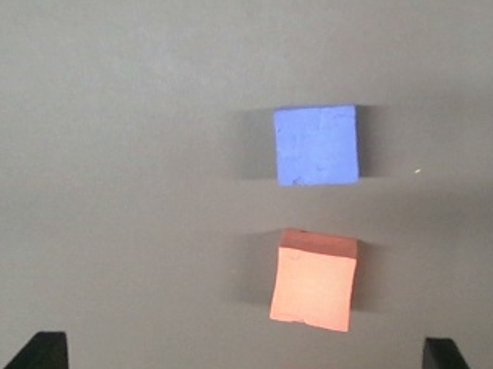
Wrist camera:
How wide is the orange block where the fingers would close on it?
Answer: Best guess: 2.3 inches.
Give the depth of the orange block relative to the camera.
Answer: 18.3 inches from the camera.
